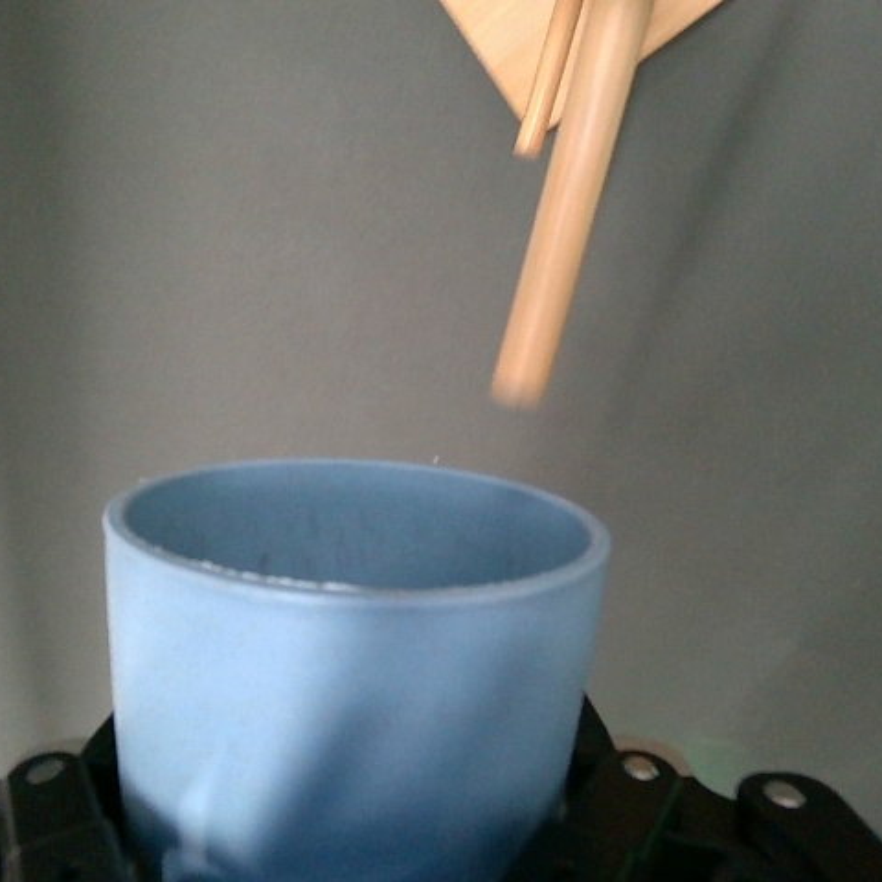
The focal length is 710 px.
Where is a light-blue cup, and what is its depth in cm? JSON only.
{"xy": [350, 642], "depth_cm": 8.0}
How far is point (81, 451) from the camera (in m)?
0.640
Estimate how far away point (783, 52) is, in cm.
37.1
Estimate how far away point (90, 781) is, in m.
0.108
